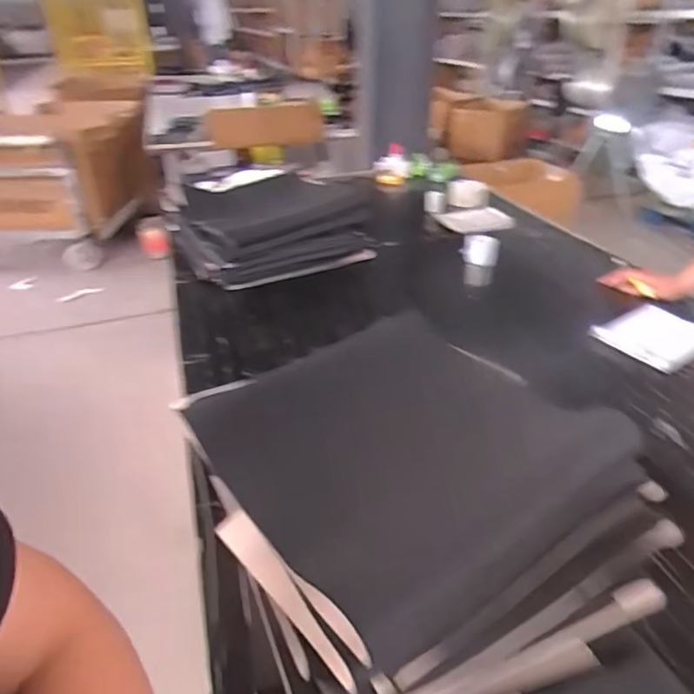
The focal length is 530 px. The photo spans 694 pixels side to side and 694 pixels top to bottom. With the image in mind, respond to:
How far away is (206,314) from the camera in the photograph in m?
1.232

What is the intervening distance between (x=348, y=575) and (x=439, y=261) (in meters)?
1.102

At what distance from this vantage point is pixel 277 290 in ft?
4.502

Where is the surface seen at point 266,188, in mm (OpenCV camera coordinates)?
(-251, -494, 1637)

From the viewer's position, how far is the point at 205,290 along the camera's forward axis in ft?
4.401

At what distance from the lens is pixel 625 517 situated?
0.605 metres

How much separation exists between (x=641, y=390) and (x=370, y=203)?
83.1 centimetres

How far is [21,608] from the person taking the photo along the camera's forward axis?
309 millimetres

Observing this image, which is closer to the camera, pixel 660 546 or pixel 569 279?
pixel 660 546

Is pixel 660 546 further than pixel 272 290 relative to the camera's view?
No

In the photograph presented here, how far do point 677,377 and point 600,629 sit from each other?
62.5cm

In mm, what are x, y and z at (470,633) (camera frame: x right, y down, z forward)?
(118, 272, 500)

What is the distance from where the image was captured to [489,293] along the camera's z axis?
4.714 ft

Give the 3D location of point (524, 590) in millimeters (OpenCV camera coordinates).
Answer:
(180, 246, 532)

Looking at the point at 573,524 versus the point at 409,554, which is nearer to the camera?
the point at 409,554

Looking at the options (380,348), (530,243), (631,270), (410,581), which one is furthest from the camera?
(530,243)

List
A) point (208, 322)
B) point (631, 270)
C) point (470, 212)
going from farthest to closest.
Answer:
point (470, 212) → point (631, 270) → point (208, 322)

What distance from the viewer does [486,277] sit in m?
1.452

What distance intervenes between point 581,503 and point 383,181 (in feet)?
5.822

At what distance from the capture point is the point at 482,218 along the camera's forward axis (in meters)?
1.803

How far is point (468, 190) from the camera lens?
1.819 metres

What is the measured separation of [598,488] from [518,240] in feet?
3.372

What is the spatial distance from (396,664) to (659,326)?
0.963 meters
